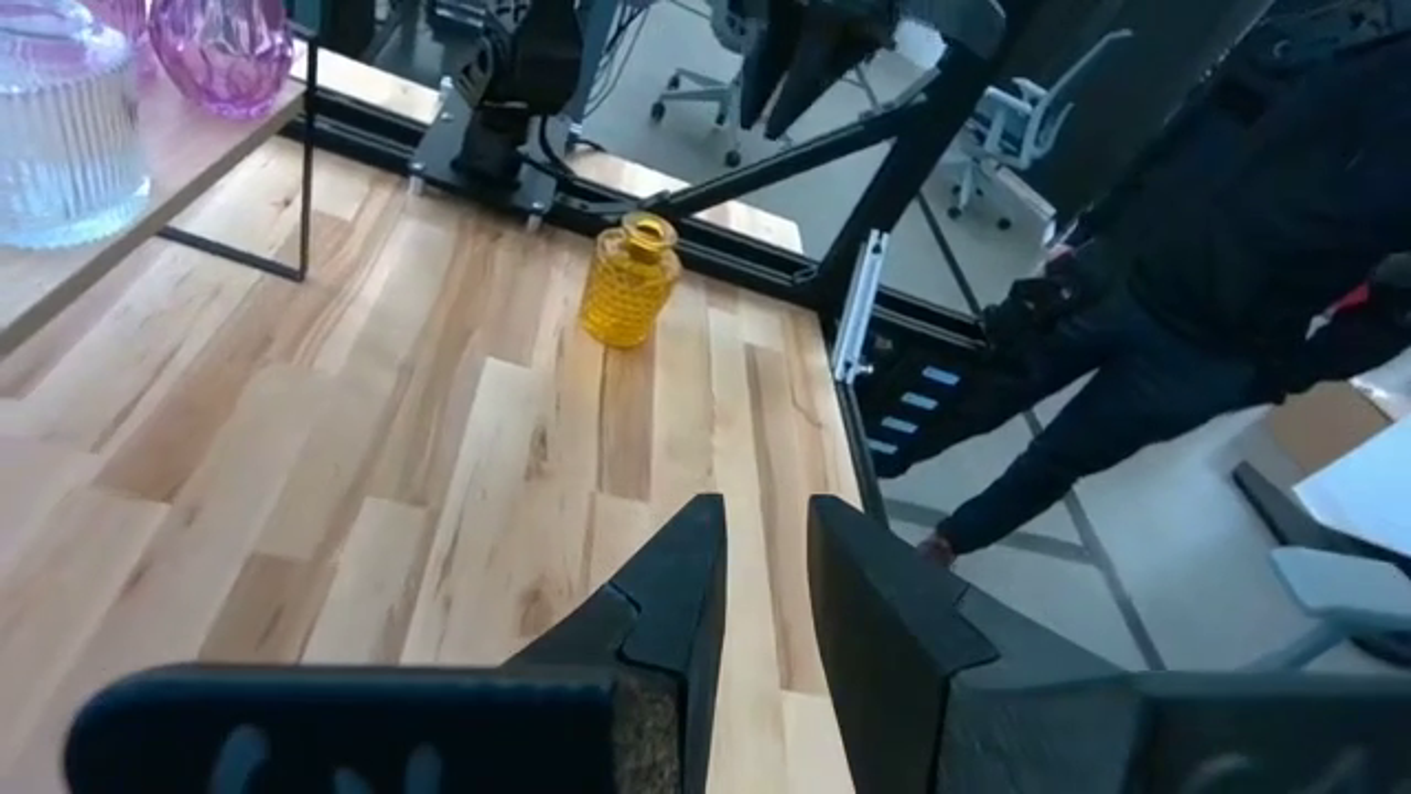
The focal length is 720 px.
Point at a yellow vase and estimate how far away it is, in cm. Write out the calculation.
Location: (633, 272)
Edge pixels: (614, 344), (650, 214)
Apparent size = sqrt((650 - 614)^2 + (344 - 214)^2) = 135 px
True size: about 10.9 cm
Depth = focal length * true size / apparent size = 720 * 10.9 / 135 = 58.1 cm
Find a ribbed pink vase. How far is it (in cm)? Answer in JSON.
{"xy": [223, 40], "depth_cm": 34.5}
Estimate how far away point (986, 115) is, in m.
3.61
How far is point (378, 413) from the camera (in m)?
0.46
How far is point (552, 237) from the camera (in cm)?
67.8
